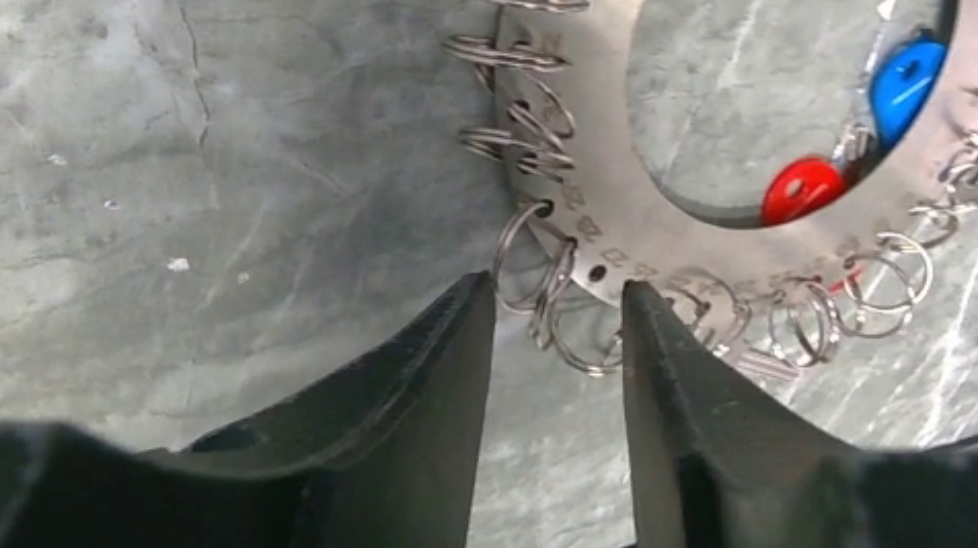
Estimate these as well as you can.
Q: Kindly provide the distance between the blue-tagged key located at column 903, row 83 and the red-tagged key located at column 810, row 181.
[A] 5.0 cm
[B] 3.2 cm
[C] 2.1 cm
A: B
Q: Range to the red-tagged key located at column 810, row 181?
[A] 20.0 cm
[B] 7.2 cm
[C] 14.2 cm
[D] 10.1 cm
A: A
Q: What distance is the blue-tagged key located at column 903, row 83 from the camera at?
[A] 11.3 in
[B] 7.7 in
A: B
